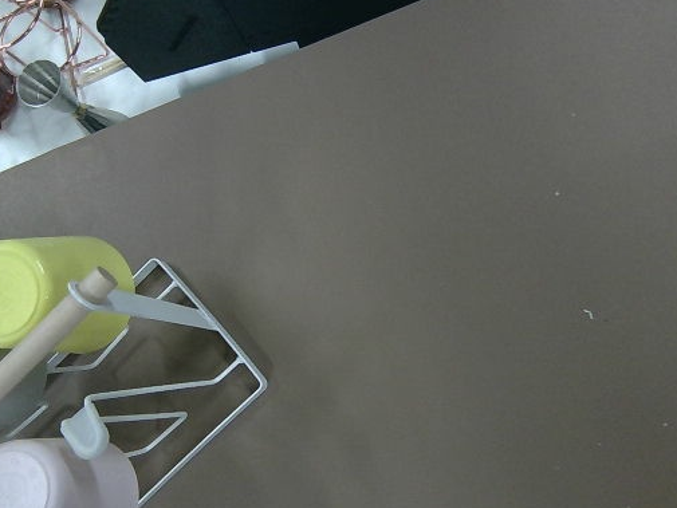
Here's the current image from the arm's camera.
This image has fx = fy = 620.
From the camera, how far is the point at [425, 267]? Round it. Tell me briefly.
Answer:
Roughly 45 centimeters from the viewpoint.
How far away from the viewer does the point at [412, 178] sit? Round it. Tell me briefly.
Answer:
Approximately 46 centimeters.
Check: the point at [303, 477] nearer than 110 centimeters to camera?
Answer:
Yep
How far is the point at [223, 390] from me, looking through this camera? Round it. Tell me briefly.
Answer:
Maybe 45 centimeters.
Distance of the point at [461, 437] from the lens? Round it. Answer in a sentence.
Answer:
The point at [461, 437] sits about 42 centimeters away.
